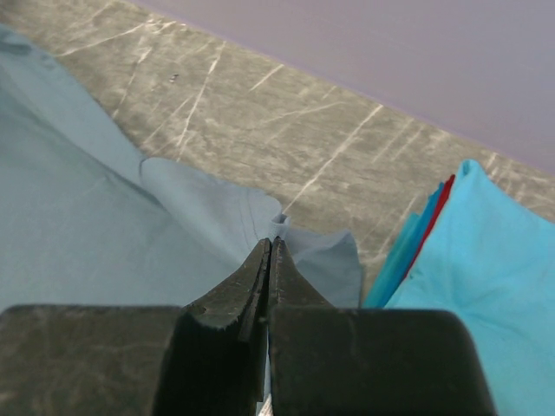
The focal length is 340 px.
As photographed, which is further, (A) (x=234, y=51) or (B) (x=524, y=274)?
(A) (x=234, y=51)

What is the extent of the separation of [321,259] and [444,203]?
0.477 feet

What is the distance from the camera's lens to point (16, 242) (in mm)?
390

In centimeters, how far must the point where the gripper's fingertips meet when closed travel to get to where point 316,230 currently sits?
26.0

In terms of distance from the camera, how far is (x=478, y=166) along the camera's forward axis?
0.355m

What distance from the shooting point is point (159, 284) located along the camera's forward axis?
380 millimetres

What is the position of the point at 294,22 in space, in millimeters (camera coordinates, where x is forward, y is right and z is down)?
(416, 12, -226)

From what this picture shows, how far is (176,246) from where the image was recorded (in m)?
0.394

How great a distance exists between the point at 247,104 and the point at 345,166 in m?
0.156

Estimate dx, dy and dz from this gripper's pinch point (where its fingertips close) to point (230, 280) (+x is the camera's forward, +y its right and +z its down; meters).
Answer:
(-0.051, -0.010, 0.003)

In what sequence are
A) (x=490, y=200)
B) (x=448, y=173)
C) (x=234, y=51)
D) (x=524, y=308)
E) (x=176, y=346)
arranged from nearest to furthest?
(x=176, y=346) → (x=524, y=308) → (x=490, y=200) → (x=448, y=173) → (x=234, y=51)

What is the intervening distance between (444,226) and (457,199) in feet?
0.104

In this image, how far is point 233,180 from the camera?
16.64 inches

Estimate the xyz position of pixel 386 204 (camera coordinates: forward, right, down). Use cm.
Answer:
(41.8, 12.5, -0.2)

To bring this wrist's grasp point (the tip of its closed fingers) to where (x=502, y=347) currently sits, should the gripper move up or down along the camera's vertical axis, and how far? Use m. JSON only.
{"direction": "down", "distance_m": 0.106}

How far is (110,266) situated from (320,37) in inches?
14.53

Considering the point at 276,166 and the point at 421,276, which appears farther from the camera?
the point at 276,166

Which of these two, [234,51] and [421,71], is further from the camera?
[234,51]

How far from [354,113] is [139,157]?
28.3 cm

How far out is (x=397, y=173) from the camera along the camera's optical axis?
43.2 cm

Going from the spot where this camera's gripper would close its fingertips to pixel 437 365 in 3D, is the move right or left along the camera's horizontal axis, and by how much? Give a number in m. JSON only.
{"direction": "right", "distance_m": 0.019}

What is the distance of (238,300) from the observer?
84 millimetres

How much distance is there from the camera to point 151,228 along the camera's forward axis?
15.76 inches

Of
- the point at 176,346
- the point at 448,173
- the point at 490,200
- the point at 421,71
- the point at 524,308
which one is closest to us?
the point at 176,346

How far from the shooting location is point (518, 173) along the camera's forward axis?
43.7cm

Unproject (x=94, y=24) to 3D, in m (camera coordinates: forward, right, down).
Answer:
(0.496, -0.280, -0.267)

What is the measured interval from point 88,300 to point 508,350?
16.52 inches
